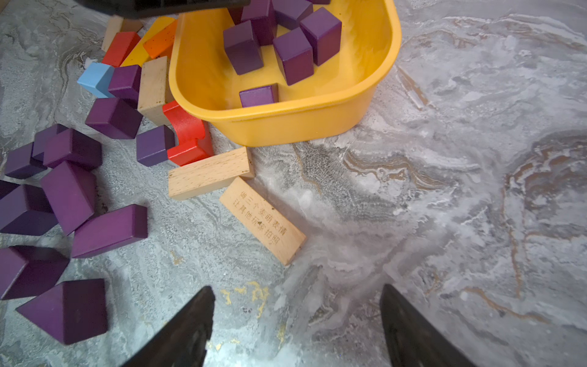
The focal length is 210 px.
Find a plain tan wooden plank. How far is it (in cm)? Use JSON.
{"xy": [211, 173], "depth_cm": 17.9}
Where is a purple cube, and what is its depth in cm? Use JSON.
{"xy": [321, 26], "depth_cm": 19.0}
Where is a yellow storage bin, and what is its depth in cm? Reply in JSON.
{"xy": [323, 106], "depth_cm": 12.5}
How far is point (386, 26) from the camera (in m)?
0.14
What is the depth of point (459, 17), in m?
0.21
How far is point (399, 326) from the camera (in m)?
0.07
